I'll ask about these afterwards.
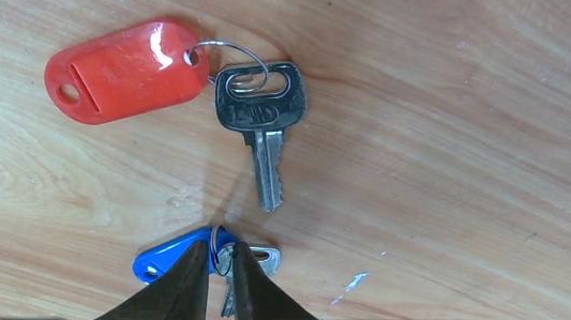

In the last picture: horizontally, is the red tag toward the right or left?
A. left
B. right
A. left
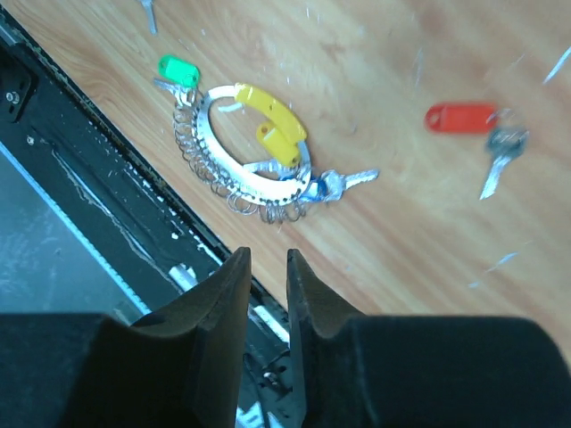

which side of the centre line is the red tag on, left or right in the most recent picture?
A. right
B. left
A. right
